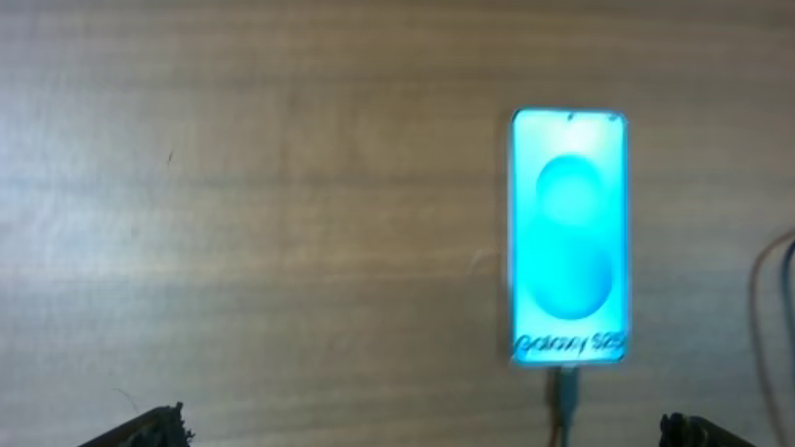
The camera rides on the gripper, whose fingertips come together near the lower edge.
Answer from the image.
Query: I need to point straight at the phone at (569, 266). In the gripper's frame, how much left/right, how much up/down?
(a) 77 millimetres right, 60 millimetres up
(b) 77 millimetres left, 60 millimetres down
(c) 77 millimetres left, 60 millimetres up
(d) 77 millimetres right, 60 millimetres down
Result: (d)
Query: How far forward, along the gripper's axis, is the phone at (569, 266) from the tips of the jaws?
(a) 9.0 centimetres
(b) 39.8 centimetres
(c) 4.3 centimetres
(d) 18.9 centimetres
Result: (d)
